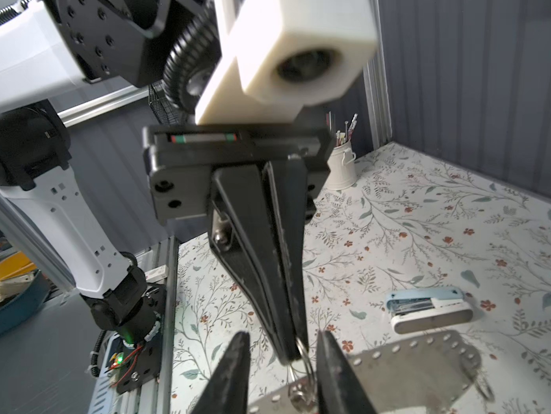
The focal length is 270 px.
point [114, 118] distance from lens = 64.3 centimetres
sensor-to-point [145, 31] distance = 15.8 centimetres
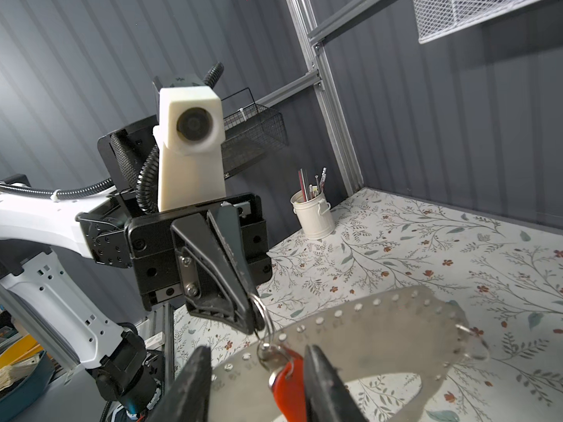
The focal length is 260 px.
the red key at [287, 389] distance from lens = 10.4 centimetres
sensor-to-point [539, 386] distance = 32.4 centimetres
